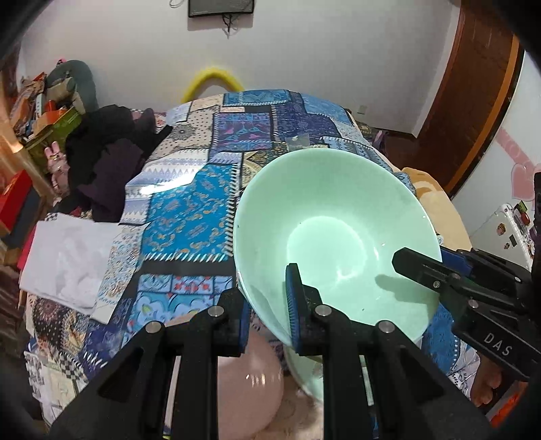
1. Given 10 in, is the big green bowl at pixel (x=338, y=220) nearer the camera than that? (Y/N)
Y
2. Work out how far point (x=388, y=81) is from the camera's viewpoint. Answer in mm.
From where the picture was taken, point (x=388, y=81) is about 1325 mm away.
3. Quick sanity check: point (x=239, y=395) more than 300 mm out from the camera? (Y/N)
N
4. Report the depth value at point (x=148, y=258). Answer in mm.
Relative to the camera, point (x=148, y=258) sits at a depth of 296 mm.
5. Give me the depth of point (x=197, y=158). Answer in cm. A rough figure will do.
In this image, the depth of point (x=197, y=158) is roughly 52 cm.
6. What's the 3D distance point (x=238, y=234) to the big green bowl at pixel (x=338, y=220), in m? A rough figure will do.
Measured in 3D, the distance from point (x=238, y=234) to the big green bowl at pixel (x=338, y=220) is 0.09 m.
